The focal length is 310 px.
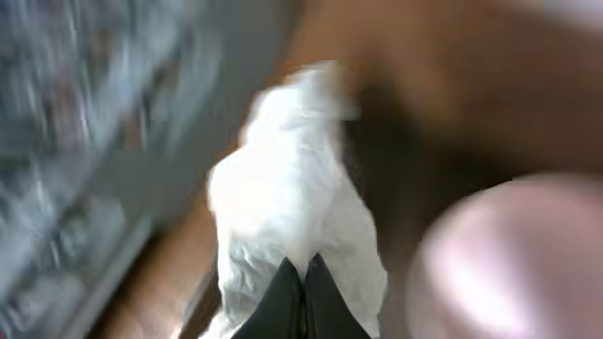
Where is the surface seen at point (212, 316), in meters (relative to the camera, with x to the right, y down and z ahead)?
(-0.059, 0.102, 0.209)

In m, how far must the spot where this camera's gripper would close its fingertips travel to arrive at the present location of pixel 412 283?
0.120

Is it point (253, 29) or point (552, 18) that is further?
point (552, 18)

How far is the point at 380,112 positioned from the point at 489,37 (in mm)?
109

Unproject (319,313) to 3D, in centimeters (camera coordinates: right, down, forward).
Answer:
(0.4, 2.9, 6.0)

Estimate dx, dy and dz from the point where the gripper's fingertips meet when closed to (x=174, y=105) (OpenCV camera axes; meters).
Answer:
(-0.068, -0.069, 0.074)

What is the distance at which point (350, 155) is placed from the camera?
227 mm

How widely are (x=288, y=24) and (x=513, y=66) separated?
182mm

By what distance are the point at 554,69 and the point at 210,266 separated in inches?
11.65

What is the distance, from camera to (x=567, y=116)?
221mm

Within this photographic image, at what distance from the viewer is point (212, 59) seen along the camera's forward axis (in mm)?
179

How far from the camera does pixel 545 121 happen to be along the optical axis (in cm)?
22.2

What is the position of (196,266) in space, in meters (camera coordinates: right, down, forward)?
(-0.073, 0.070, 0.218)

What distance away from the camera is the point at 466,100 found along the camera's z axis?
0.756 feet

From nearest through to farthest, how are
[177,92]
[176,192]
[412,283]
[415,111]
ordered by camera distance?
[177,92]
[412,283]
[176,192]
[415,111]

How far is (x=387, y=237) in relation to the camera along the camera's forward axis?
212 millimetres

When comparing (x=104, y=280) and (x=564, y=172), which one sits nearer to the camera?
(x=104, y=280)

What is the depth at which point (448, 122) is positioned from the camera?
0.227 metres

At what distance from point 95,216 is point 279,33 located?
194 millimetres

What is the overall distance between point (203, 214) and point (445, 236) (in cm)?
16.3

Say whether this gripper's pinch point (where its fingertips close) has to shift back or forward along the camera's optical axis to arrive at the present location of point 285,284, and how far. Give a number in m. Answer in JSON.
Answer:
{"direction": "back", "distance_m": 0.022}

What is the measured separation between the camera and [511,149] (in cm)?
21.9

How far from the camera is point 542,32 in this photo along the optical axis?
238 mm

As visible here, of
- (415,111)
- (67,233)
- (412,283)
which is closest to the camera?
(67,233)

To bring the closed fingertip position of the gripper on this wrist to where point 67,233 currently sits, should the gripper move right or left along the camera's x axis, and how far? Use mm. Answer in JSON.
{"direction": "left", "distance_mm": 108}

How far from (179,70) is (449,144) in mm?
188
